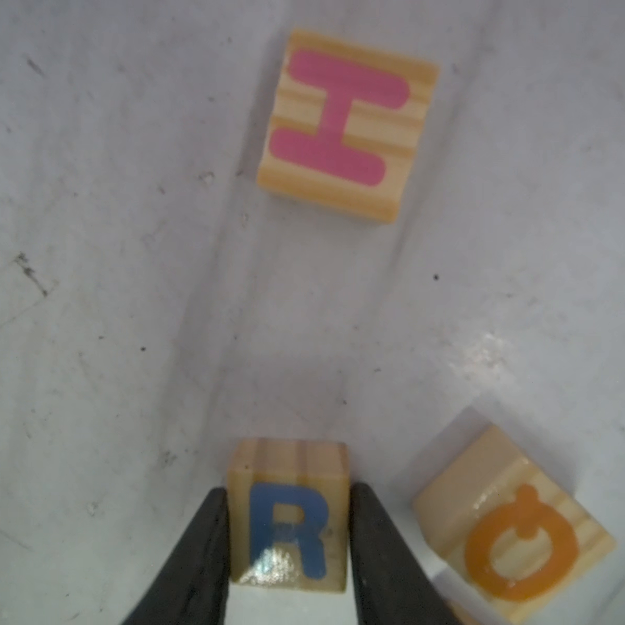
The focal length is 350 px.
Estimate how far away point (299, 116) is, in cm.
7.1
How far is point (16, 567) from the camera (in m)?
0.113
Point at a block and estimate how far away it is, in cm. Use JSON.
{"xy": [353, 94], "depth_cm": 7.0}
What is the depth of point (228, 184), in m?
0.088
